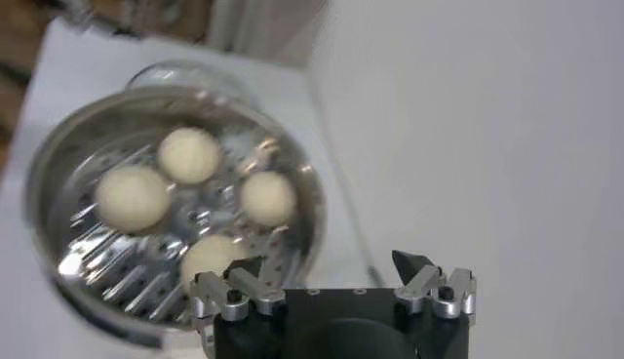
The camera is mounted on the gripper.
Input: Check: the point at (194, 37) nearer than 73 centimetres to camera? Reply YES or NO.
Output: NO.
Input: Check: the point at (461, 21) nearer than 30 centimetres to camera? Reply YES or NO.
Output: NO.
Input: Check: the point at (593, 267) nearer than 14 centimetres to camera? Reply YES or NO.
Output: NO.
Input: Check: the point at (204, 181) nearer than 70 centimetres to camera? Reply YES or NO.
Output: YES.
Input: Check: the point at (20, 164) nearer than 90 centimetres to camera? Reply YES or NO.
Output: YES.
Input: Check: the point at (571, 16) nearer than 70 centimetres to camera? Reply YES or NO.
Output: YES.
